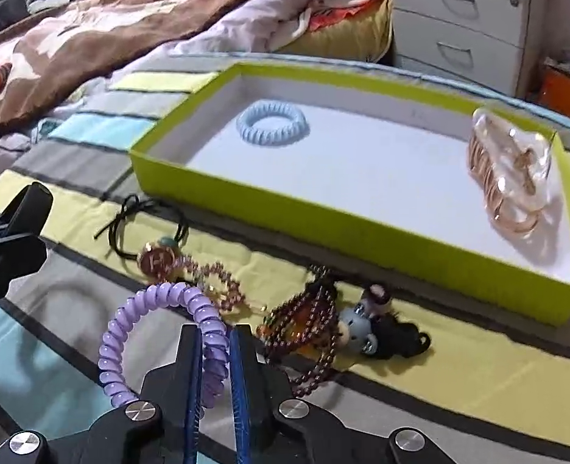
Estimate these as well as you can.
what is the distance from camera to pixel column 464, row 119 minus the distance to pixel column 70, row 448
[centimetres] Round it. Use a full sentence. Along the optical axis, pixel column 464, row 119 lies beyond pixel column 70, row 448 by 20 cm.
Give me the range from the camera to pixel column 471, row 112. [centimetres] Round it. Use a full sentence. From the lens, pixel column 471, row 112 is about 25 cm away.
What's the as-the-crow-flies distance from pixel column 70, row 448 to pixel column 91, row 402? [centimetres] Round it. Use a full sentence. Measured in 3D, the distance from pixel column 70, row 448 to pixel column 91, row 402 is 10 cm.
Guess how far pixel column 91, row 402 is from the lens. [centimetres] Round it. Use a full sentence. The z-distance from the camera to pixel column 91, row 402 is 14 cm.
